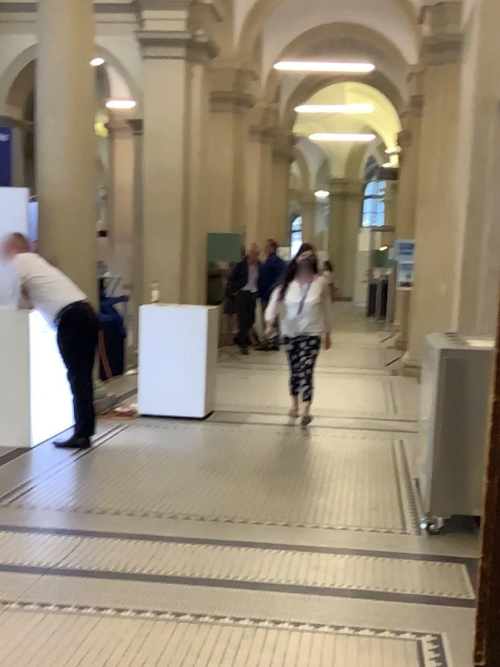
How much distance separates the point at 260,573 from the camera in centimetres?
436

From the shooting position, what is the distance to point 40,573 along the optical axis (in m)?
4.27

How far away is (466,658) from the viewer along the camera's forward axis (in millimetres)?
3401

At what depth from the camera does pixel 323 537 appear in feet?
15.7

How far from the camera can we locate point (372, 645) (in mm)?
3560
